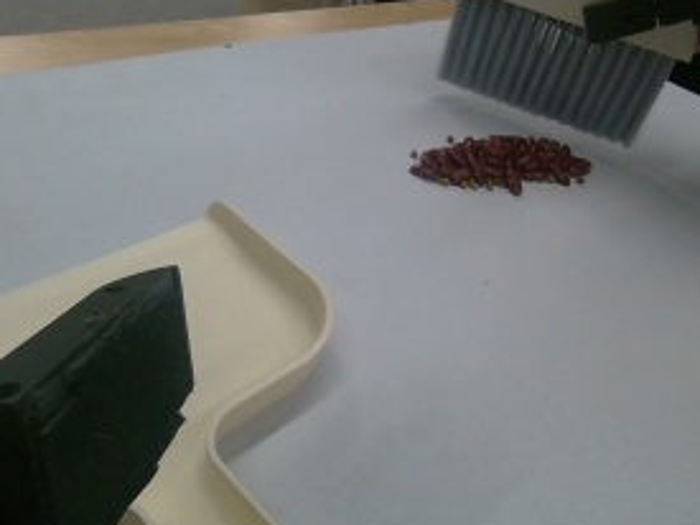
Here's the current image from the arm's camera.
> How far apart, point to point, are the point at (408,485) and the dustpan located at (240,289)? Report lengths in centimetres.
Estimated: 10.7 cm.
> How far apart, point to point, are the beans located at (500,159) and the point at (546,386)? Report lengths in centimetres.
Estimated: 18.0 cm.
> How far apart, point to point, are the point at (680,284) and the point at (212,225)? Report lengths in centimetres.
Estimated: 24.9 cm.
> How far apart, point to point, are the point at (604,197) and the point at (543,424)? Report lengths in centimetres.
Estimated: 19.8 cm.
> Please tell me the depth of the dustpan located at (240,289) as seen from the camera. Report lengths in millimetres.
Somewhere near 238 mm.
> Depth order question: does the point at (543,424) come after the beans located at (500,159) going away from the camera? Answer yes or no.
no
